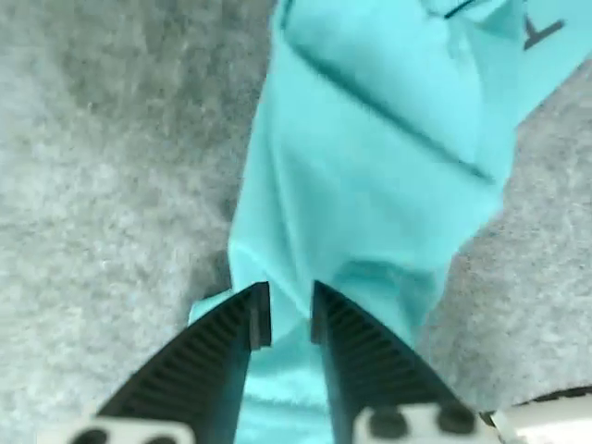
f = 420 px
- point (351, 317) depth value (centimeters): 11.3
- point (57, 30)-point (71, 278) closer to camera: point (57, 30)
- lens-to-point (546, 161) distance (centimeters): 16.7
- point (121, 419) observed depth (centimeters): 7.6
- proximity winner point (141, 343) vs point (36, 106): point (36, 106)
